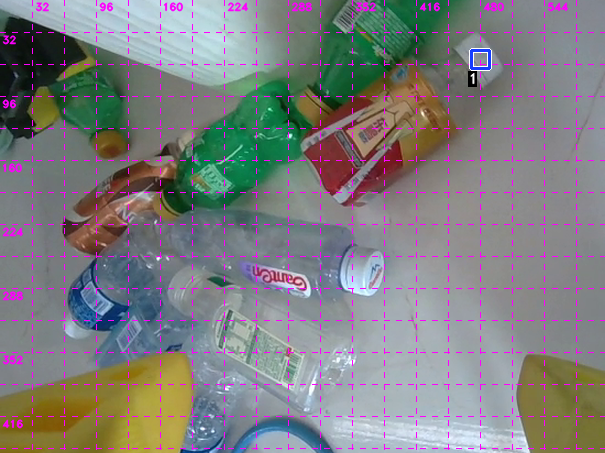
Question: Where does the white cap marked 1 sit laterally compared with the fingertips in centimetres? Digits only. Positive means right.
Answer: 7.5

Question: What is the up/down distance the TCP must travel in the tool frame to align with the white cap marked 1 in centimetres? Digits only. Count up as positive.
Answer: 4.3

